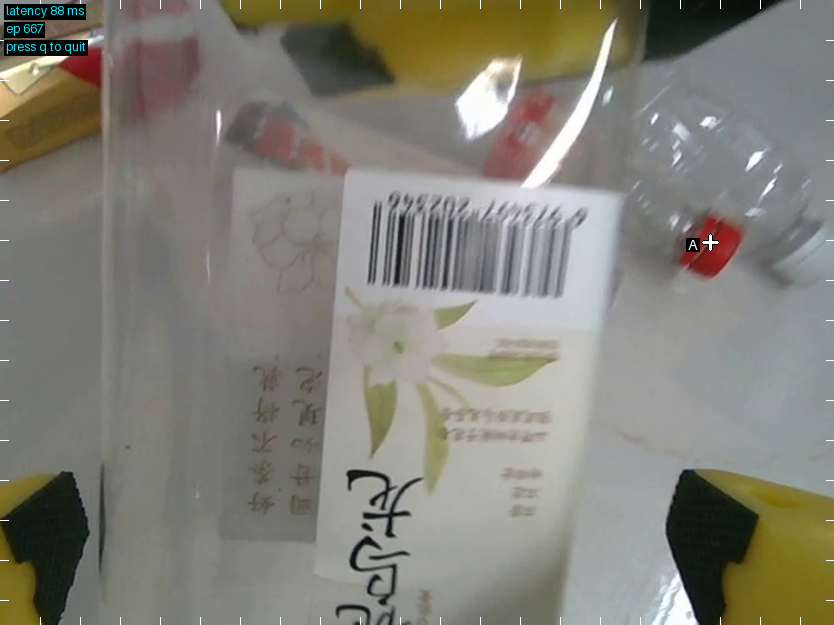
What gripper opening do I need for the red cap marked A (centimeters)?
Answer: 2.2 centimetres
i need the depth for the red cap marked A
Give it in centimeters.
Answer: 28.8 centimetres
